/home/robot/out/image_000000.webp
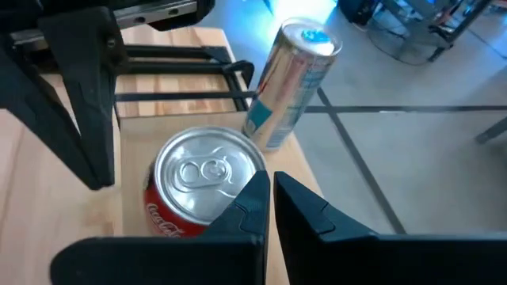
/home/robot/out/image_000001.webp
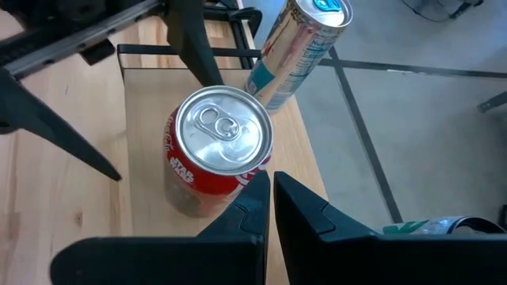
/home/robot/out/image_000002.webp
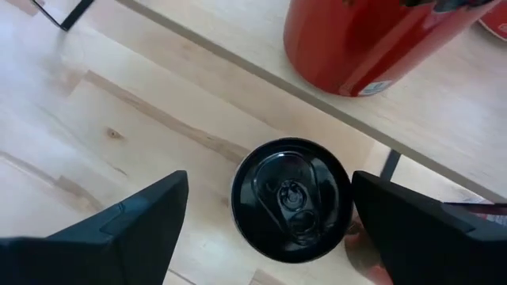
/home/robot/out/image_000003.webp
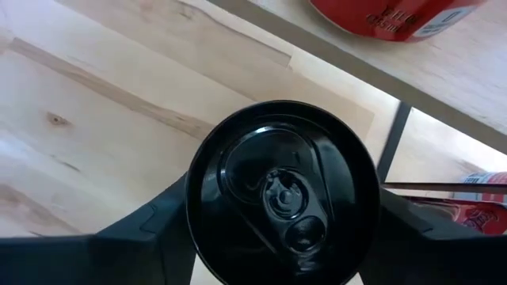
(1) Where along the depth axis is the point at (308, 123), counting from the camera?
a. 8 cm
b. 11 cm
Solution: a
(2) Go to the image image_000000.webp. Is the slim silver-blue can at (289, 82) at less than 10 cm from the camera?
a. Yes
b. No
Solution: b
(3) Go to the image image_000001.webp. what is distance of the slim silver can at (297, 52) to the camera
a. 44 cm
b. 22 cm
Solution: b
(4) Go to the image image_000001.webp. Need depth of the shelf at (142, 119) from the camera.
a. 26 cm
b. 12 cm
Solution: a
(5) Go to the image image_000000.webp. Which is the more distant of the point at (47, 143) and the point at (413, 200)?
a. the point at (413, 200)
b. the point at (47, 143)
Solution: a
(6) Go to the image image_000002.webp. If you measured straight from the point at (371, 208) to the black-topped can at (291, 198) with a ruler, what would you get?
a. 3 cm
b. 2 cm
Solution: a
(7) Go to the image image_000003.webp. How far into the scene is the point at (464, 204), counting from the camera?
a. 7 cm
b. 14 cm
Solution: b
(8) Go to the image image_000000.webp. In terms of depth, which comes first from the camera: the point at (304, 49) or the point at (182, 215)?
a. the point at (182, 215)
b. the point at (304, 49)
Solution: a
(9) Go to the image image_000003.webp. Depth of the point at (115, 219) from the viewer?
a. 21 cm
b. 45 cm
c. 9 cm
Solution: a
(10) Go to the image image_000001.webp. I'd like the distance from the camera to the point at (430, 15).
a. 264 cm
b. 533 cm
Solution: a
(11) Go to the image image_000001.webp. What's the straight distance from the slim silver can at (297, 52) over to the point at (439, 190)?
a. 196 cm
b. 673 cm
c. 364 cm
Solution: a
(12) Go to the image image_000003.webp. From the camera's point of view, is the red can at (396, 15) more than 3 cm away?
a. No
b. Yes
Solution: b
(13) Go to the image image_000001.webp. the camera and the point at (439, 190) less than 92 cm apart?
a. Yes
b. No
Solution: b
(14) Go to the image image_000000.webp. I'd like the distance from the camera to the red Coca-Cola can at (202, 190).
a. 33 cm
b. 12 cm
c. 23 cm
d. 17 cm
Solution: b
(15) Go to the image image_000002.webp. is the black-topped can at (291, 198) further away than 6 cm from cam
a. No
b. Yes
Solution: b
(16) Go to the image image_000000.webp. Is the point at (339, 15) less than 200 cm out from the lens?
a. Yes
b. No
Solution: b
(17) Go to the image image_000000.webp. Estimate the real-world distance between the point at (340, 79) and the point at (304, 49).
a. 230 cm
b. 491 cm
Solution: a
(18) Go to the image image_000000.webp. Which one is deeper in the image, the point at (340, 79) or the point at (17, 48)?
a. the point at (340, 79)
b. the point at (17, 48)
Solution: a
